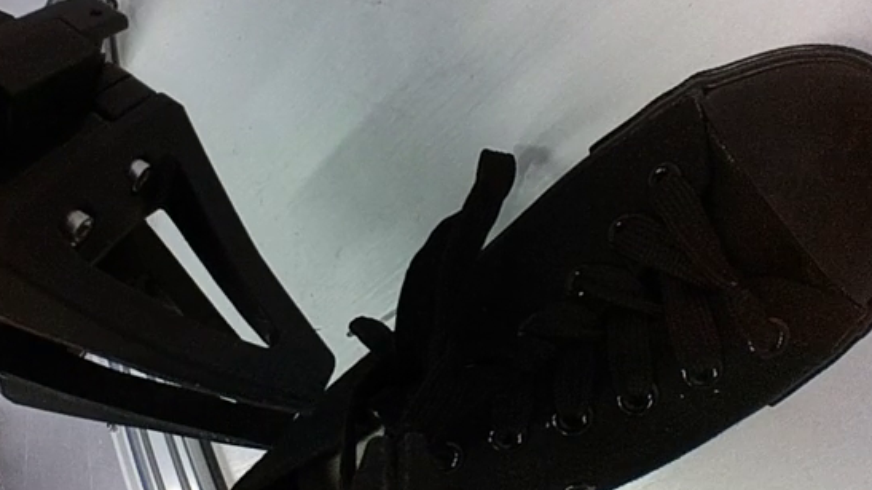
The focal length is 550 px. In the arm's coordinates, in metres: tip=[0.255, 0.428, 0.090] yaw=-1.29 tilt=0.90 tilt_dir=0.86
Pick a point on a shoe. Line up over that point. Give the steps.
Shoe: at (732, 238)
Going straight down, the gripper lands at: (500, 417)
Gap right in the image: about 0.058 m
Gap up in the image: about 0.038 m
Image right, in the arm's axes = (cos(yaw), sin(yaw)) = (cos(-1.29), sin(-1.29)) = (0.277, -0.961)
Image up, in the arm's axes = (-sin(yaw), cos(yaw)) = (0.961, 0.277)
Move = gap right * image right + gap up * image up = 0.058 * (0.277, -0.961) + 0.038 * (0.961, 0.277) = (0.053, -0.045) m
New position = tip + move = (0.255, 0.428) + (0.053, -0.045) = (0.308, 0.383) m
Length of the move = sqrt(0.053^2 + (-0.045)^2) = 0.070 m
Lined up already (within 0.02 m)? 0.070 >= 0.02, so no
